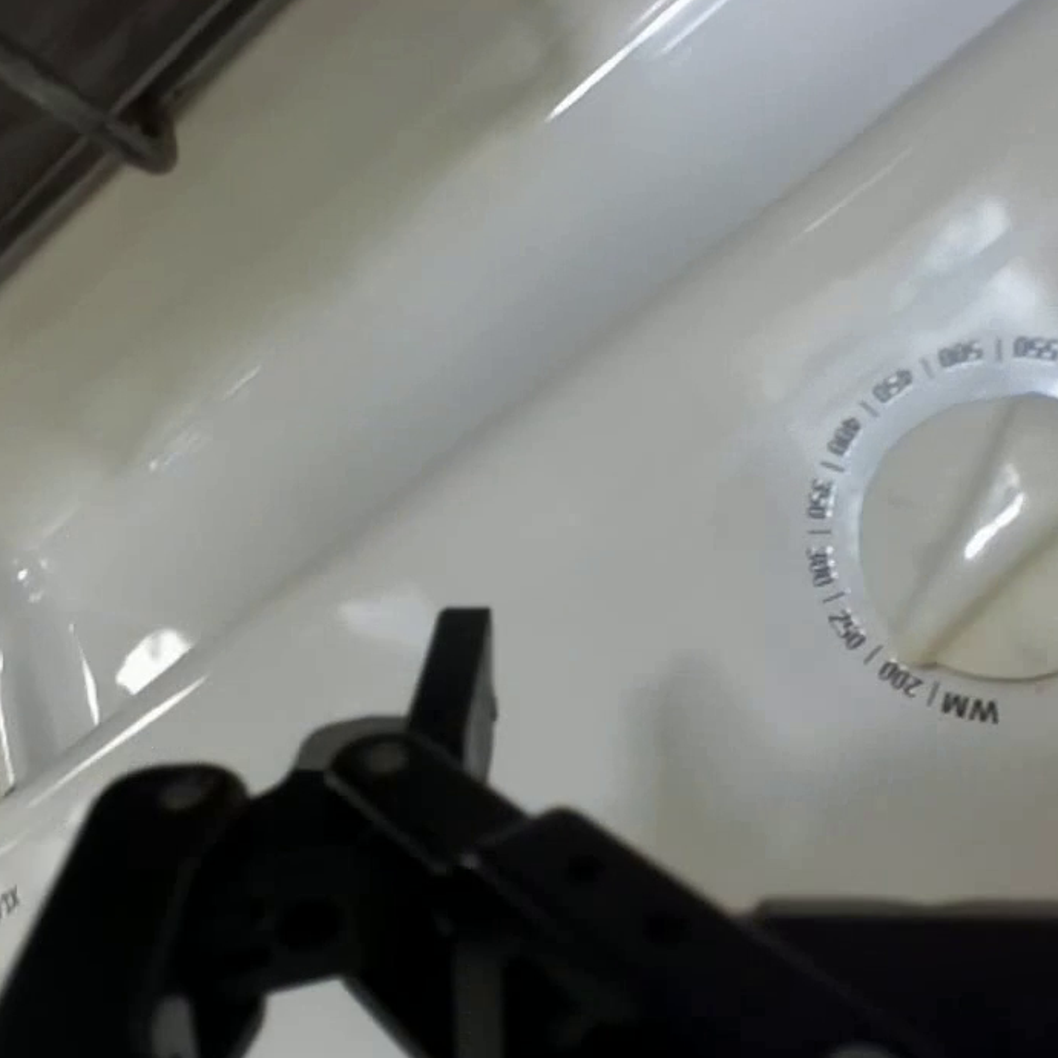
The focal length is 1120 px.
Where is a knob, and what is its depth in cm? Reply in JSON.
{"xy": [1008, 502], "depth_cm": 20.3}
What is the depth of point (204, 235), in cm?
34.0
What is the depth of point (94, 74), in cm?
28.7
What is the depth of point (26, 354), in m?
0.35
